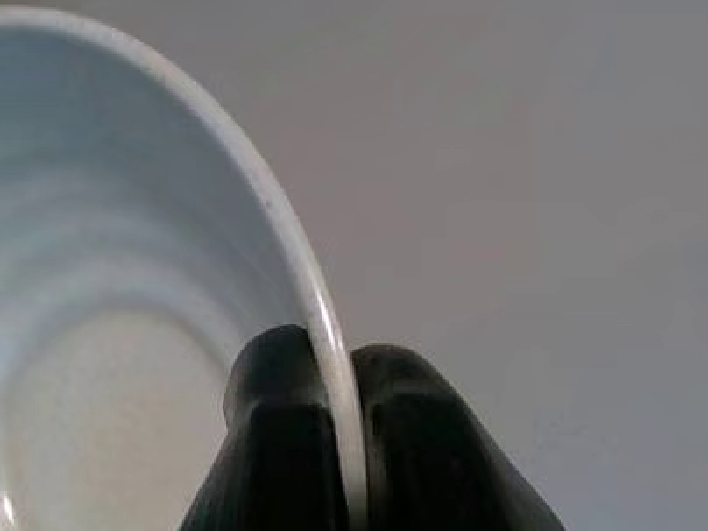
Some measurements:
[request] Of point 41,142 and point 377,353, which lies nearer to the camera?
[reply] point 377,353
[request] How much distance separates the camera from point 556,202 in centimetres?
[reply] 22.0 centimetres
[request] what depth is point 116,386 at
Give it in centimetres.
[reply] 14.3 centimetres
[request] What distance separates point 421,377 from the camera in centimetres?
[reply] 7.9 centimetres
